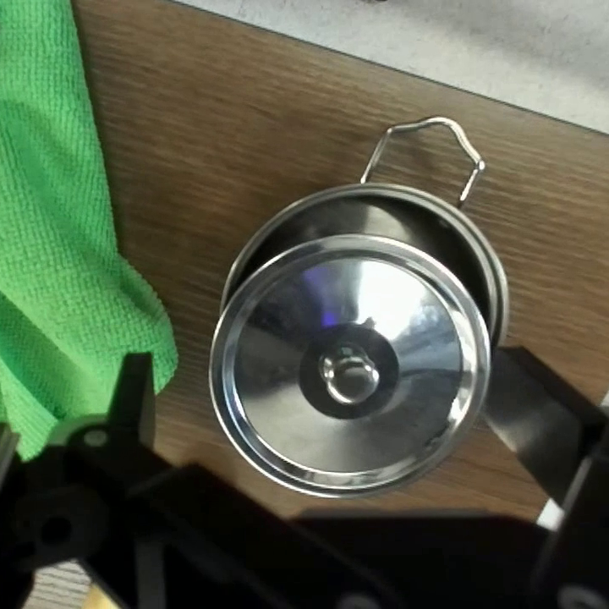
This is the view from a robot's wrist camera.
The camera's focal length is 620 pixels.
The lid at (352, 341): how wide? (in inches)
3.8
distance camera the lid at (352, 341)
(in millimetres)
216
